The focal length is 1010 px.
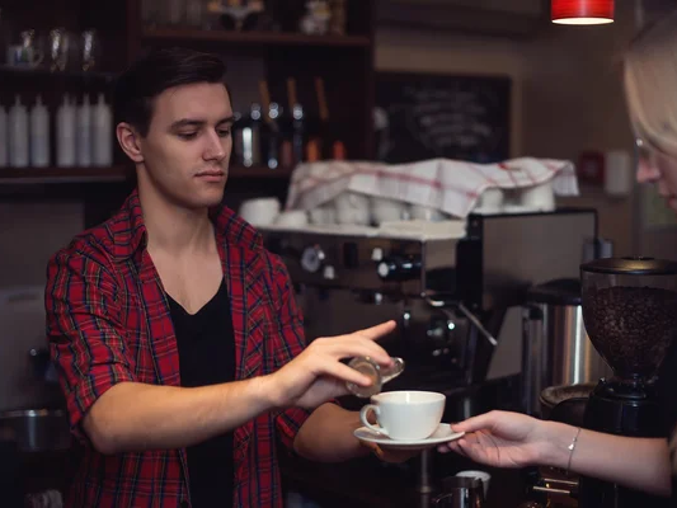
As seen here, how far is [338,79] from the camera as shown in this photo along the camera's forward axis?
3784mm

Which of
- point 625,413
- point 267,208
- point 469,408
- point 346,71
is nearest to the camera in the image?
point 625,413

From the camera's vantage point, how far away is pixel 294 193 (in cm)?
324

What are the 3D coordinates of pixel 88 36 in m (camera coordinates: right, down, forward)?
(-0.77, -0.67, 3.14)

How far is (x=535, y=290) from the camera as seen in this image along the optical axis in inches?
95.5

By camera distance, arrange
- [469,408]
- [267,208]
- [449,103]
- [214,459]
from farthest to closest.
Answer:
1. [449,103]
2. [267,208]
3. [469,408]
4. [214,459]

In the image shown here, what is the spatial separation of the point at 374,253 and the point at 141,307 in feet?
2.99

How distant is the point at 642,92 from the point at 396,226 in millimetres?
1385

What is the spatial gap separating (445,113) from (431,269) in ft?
7.66

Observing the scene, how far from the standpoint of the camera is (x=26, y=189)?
133 inches

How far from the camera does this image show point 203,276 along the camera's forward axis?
6.81 ft

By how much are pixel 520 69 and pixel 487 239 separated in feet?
9.03

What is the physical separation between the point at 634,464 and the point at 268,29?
7.97 feet

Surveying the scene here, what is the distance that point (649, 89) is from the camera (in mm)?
1353

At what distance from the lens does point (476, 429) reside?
5.50ft

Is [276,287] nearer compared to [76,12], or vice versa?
[276,287]

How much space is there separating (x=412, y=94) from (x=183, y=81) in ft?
9.11

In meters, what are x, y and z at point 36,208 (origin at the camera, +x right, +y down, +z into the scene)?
(-1.02, -0.15, 3.44)

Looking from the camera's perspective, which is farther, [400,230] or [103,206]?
[103,206]

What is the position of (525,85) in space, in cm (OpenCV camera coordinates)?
(96, -86, 518)

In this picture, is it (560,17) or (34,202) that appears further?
(34,202)

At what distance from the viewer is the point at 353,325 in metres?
2.94

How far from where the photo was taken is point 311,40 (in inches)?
141
